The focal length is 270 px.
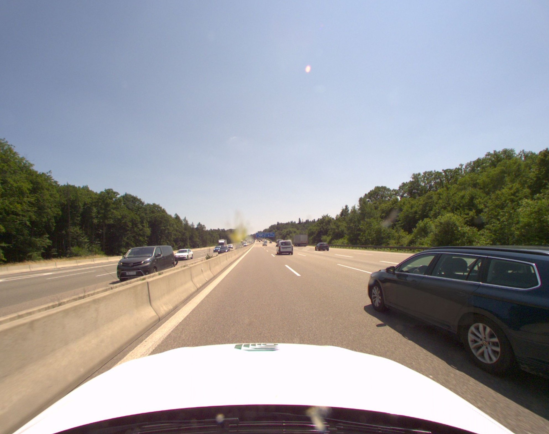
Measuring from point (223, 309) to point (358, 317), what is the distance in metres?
2.93

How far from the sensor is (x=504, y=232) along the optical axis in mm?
29885

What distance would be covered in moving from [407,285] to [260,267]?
41.0 ft

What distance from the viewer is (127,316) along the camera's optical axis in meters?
4.14

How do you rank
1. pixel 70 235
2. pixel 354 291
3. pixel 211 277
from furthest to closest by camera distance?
pixel 70 235, pixel 211 277, pixel 354 291

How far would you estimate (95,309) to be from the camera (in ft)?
11.0

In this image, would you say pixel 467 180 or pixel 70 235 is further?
pixel 70 235

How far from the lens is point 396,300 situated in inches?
202

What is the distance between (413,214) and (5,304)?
69.9 meters

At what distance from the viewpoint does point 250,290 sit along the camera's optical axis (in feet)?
27.8

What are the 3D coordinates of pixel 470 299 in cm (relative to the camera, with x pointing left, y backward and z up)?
(-239, -343, -102)

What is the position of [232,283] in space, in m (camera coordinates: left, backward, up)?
(1.65, -9.94, -2.53)

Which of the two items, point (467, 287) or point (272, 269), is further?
point (272, 269)

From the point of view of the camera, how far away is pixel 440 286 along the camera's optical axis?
4.01 metres

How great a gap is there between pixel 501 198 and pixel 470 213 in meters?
6.74

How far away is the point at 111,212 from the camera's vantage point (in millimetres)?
76496

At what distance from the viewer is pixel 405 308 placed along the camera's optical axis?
16.0ft

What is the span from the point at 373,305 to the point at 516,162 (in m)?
59.7

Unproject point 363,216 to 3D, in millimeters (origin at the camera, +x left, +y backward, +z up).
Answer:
(-22444, -71515, -169)

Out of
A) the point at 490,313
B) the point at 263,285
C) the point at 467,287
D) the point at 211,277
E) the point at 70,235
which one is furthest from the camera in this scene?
the point at 70,235

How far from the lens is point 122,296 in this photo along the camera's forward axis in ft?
13.4

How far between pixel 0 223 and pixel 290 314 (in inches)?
2616

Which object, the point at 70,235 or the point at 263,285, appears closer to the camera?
the point at 263,285
